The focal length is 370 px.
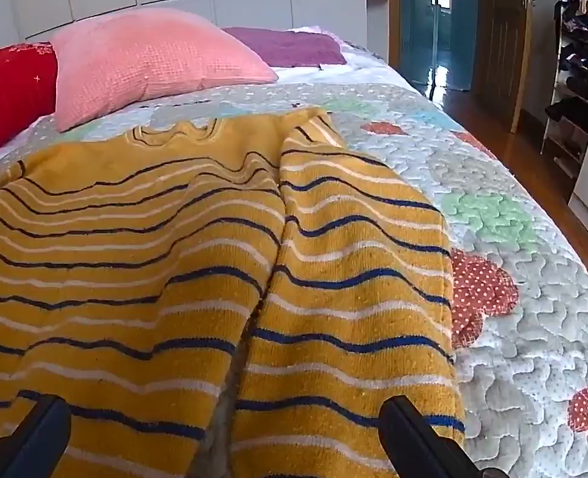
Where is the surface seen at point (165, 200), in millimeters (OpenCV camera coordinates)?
(-102, -32, 286)

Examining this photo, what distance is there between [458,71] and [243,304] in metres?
3.30

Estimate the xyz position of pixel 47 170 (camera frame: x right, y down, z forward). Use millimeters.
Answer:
(-276, -89, 354)

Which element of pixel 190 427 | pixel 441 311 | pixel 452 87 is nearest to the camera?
pixel 190 427

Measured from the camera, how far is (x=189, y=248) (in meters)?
0.21

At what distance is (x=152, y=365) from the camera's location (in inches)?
6.18

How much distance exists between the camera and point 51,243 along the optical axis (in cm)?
25.5

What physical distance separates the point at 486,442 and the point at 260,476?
115 mm

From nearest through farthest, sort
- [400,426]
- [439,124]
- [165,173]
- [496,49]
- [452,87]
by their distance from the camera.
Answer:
1. [400,426]
2. [165,173]
3. [439,124]
4. [496,49]
5. [452,87]

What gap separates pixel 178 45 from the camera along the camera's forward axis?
0.58 m

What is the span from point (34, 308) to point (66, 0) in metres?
2.30

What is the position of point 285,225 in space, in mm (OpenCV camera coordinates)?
(-5, -9, 239)

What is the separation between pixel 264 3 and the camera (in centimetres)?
175.7

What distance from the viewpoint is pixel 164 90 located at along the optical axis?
594mm

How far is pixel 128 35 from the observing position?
0.56 metres

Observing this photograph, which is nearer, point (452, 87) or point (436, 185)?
point (436, 185)

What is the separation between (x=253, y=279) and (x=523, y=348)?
6.81 inches

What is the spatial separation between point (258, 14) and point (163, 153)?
184.7 centimetres

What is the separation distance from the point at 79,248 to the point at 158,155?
144mm

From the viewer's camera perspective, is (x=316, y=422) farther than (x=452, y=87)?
No

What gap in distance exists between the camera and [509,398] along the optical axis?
0.548ft

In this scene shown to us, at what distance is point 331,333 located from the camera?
18.8 cm

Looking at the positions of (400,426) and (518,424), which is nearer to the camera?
(400,426)
